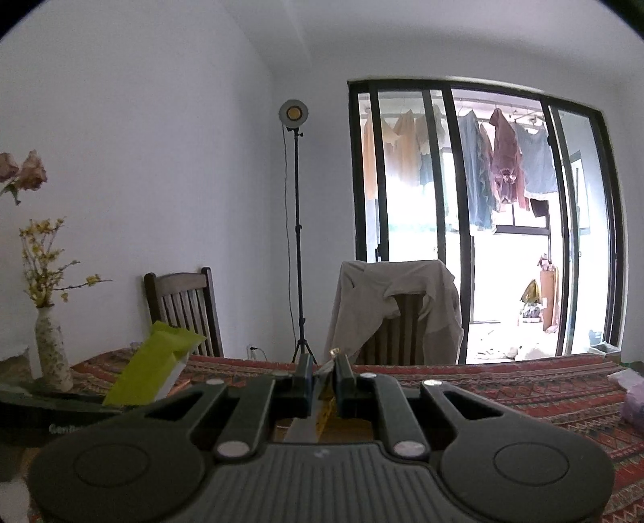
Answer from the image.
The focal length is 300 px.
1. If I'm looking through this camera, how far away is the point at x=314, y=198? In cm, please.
201.6 centimetres.
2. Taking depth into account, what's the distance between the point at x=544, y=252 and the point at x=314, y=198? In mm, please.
3134 millimetres.
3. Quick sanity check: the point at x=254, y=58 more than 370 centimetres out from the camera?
No.
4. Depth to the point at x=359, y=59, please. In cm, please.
193.0 centimetres.
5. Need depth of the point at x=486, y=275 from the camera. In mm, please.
3184 millimetres.
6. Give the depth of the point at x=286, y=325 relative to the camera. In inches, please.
79.6 inches.
